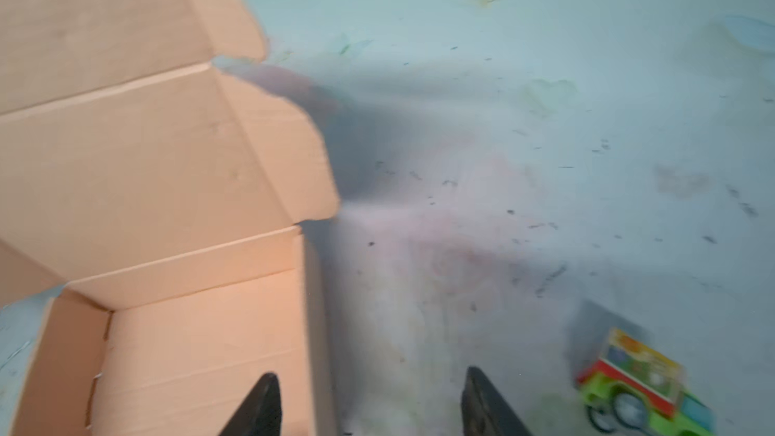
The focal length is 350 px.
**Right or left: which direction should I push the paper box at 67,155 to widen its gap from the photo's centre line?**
left

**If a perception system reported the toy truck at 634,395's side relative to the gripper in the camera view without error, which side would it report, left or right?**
right

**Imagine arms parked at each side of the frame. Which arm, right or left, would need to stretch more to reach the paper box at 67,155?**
right

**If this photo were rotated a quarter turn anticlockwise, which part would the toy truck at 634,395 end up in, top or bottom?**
top

